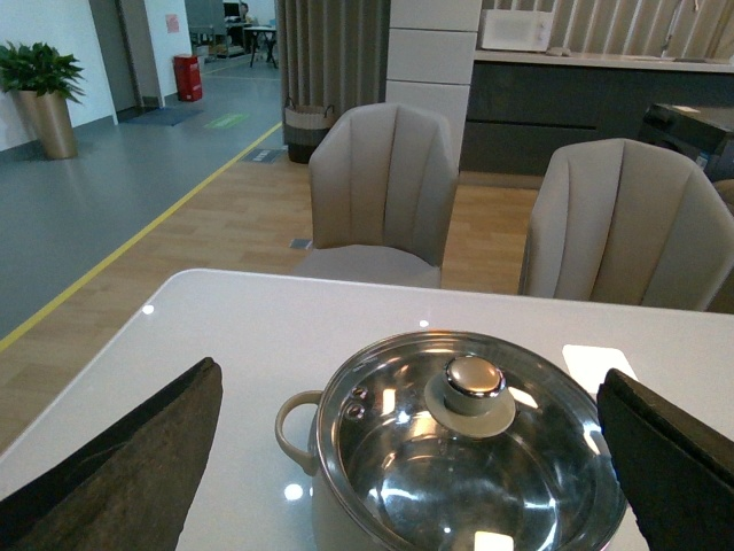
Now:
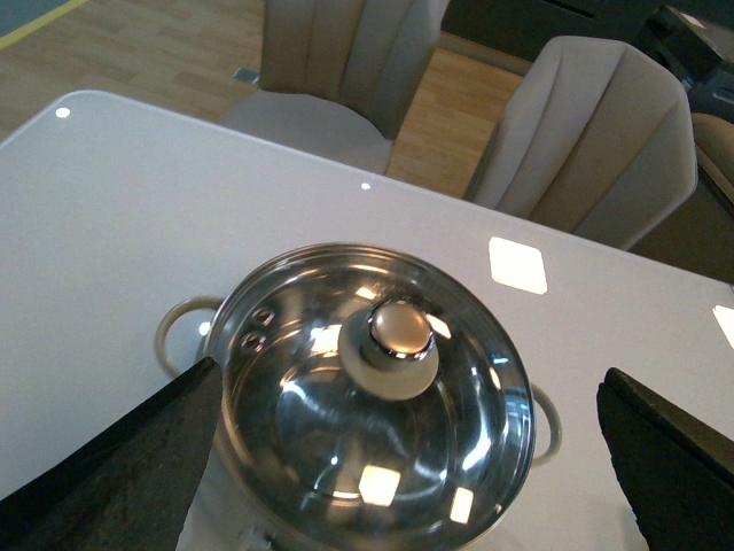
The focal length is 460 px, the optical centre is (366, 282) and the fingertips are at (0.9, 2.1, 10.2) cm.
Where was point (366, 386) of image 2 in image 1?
[456, 429]
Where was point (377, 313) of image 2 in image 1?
[452, 366]
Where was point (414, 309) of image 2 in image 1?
[483, 360]
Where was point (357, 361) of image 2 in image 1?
[444, 411]
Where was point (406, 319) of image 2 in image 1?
[477, 366]
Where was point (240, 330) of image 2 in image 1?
[343, 404]
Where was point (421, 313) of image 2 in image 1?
[489, 363]
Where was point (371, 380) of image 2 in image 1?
[459, 425]
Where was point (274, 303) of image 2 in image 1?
[367, 388]
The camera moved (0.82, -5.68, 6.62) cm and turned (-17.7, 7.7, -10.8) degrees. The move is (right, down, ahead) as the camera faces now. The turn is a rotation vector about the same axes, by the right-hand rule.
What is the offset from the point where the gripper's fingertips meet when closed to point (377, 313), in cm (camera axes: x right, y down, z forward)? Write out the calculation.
Same point in image 1: (452, 366)
Lens distortion: small
With the camera's turn undone = (452, 366) rotated by (17.7, -7.7, 10.8) degrees = (385, 232)
Disparity in y = 232 - 313 = -81 px
Pixels from centre = 232 - 282 = -50 px
Depth = (focal length × move down - pixels from centre × move ahead) / disparity = (460 × (-5.68) - (-50) × 6.62) / (-81) = (-2612.8 - (-331)) / (-81) = -2281.8 / (-81) = 28.2 cm
Right of the camera = (x - centre x) × depth / focal length = (377 - 366) × 28.2 / 460 = 0.7 cm
Down from the camera = (y - centre y) × depth / focal length = (313 - 282) × 28.2 / 460 = 1.9 cm
Offset = (right, down, depth) - fingertips = (0.7, 1.9, 28.2) - (0.9, 2.1, 10.2) = (-0.2, -0.2, 18.0) cm
Between the fingers? no
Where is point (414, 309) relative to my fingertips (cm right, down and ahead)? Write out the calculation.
Same point in image 1: (483, 360)
Lens distortion: small
With the camera's turn undone = (483, 360) rotated by (17.7, -7.7, 10.8) degrees = (415, 231)
Disparity in y = 231 - 309 = -78 px
Pixels from centre = 231 - 282 = -51 px
Depth = (focal length × move down - pixels from centre × move ahead) / disparity = (460 × (-5.68) - (-51) × 6.62) / (-78) = (-2612.8 - (-337.62)) / (-78) = -2275.18 / (-78) = 29.2 cm
Right of the camera = (x - centre x) × depth / focal length = (414 - 366) × 29.2 / 460 = 3.0 cm
Down from the camera = (y - centre y) × depth / focal length = (309 - 282) × 29.2 / 460 = 1.7 cm
Offset = (right, down, depth) - fingertips = (3.0, 1.7, 29.2) - (0.9, 2.1, 10.2) = (2.1, -0.4, 19.0) cm
Between the fingers? no
